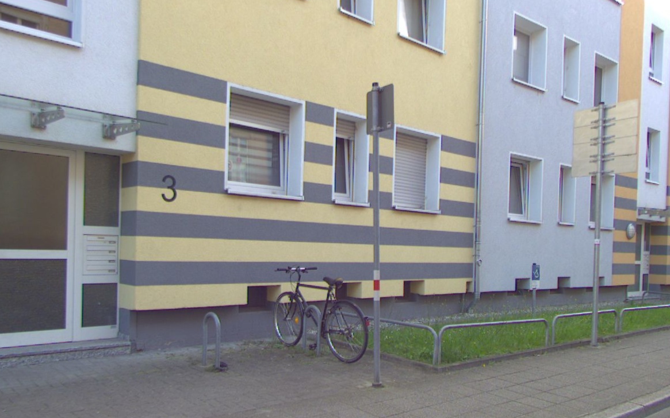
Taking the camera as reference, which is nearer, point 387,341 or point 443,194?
point 387,341

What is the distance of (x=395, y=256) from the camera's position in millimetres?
9481

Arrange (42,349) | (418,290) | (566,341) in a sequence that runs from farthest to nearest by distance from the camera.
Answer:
1. (418,290)
2. (566,341)
3. (42,349)

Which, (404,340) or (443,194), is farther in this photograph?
(443,194)

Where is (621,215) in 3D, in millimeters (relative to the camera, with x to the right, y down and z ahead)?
(7334, 189, 14906)

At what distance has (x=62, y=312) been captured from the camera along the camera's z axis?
623cm

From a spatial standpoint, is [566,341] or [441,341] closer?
[441,341]

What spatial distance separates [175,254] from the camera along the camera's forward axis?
267 inches

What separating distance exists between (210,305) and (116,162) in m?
2.07

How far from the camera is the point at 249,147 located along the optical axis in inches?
321

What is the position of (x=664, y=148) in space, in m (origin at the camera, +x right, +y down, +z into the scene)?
(9.34, -1.61, 16.70)

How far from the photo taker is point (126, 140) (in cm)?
648

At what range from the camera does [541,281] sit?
12.5 metres

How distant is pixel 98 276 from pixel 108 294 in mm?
297

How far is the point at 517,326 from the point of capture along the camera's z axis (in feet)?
27.3

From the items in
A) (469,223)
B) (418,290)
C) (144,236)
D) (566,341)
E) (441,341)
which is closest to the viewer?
(144,236)

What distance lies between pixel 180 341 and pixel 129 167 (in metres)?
2.12

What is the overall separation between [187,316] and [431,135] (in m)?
5.62

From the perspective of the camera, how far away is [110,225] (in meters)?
6.67

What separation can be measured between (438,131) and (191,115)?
192 inches

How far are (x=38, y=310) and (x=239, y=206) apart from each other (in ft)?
8.73

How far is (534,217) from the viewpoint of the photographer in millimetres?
12335

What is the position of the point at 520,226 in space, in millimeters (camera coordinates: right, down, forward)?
(3848, 368, 12022)
